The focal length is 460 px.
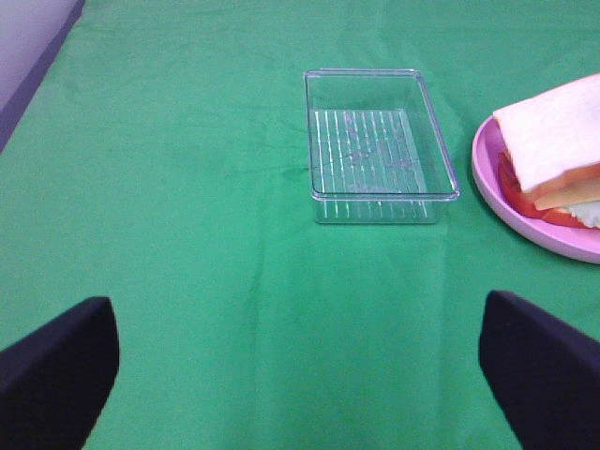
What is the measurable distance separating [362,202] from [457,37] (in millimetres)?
374

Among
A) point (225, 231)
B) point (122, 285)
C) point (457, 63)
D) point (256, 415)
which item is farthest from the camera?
point (457, 63)

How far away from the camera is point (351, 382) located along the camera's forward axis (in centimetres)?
35.2

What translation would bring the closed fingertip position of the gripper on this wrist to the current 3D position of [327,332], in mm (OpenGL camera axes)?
(24, -72, -256)

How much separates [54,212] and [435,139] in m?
0.38

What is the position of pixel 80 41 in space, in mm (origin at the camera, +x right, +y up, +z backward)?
(-292, 218, -627)

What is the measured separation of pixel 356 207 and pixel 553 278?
18.5 cm

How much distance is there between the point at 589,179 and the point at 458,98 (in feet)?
0.64

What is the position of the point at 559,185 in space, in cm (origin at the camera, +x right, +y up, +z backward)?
(24.2, 1.8, -43.3)

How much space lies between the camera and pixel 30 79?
59.5 cm

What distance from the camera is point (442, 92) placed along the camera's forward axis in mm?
585

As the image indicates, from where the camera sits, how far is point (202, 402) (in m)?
0.34

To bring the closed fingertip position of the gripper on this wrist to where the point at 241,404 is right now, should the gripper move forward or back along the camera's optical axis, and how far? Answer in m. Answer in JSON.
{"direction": "forward", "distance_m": 0.219}

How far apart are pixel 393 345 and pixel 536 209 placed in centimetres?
20.1

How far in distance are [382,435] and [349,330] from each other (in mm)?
80

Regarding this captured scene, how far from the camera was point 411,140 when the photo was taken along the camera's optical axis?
1.730 ft

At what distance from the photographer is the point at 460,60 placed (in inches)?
24.86

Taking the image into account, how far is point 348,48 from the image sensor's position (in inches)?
25.27

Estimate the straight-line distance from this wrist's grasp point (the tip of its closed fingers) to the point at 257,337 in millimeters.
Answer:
264

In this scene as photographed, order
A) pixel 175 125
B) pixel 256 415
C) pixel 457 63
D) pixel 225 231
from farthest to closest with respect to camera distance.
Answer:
pixel 457 63, pixel 175 125, pixel 225 231, pixel 256 415

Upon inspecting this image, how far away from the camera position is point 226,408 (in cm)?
33.7

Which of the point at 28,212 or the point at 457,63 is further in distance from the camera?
the point at 457,63

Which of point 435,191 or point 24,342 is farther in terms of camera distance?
point 435,191

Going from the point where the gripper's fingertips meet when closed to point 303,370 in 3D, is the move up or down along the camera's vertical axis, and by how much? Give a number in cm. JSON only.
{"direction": "down", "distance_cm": 9.6}

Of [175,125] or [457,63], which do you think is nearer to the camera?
[175,125]

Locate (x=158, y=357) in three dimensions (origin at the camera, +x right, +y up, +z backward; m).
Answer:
(-0.107, -0.118, -0.359)

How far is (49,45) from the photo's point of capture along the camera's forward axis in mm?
637
